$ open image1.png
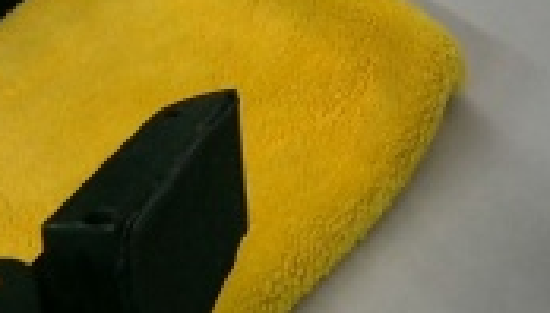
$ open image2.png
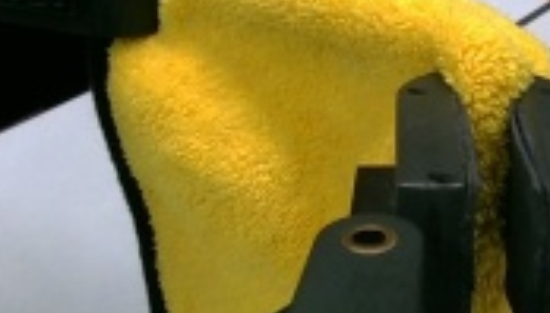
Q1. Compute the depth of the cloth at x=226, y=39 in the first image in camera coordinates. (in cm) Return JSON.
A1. {"answer_cm": 20.1}

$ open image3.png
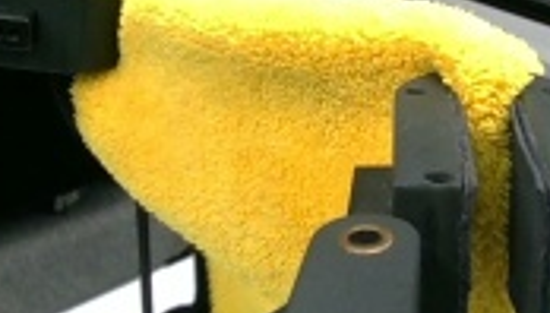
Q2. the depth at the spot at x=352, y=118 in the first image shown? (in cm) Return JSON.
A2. {"answer_cm": 17.5}

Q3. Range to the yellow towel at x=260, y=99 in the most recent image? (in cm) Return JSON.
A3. {"answer_cm": 16.2}

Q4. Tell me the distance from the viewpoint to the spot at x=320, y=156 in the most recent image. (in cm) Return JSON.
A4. {"answer_cm": 15.3}

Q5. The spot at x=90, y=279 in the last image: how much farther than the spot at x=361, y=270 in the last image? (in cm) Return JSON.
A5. {"answer_cm": 158.6}

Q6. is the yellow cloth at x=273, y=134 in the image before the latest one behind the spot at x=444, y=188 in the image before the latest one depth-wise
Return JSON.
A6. {"answer": true}

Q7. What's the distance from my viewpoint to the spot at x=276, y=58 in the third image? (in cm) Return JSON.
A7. {"answer_cm": 15.1}

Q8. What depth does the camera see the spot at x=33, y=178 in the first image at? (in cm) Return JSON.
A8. {"answer_cm": 19.7}

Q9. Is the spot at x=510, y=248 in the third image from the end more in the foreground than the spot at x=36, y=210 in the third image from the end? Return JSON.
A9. {"answer": true}

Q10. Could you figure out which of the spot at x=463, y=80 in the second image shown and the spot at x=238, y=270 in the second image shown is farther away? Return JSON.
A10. {"answer": "spot at x=238, y=270 in the second image shown"}

